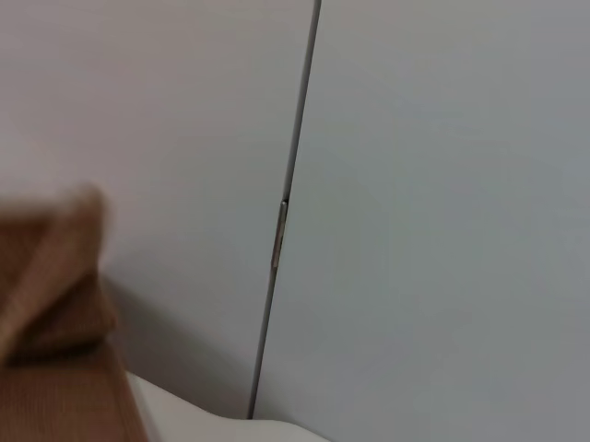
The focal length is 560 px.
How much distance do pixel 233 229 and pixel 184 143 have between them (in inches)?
2.43

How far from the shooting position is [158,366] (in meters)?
0.44

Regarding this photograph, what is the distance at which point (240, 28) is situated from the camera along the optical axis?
30.3cm

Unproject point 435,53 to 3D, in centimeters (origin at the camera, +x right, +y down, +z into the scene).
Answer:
(6.3, -8.0, 26.5)

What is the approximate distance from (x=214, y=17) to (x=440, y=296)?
197mm

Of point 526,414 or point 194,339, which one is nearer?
point 526,414

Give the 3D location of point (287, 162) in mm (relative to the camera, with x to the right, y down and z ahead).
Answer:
(-8, -34, 317)

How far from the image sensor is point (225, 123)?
32.8 cm

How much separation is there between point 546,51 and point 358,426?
0.25 m

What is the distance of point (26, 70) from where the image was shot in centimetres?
39.5

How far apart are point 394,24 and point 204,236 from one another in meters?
0.18

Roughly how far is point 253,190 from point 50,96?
0.562 feet

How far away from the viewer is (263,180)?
328 millimetres

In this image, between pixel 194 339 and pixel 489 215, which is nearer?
pixel 489 215

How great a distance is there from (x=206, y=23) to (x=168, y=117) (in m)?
0.07

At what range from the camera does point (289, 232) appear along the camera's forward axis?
13.07 inches

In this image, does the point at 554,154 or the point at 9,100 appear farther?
the point at 9,100

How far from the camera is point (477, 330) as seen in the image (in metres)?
0.30

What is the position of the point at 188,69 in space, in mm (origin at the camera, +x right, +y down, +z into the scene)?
(-66, -90, 328)

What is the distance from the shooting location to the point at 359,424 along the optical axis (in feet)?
1.19

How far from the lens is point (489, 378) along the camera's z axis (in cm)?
31.3
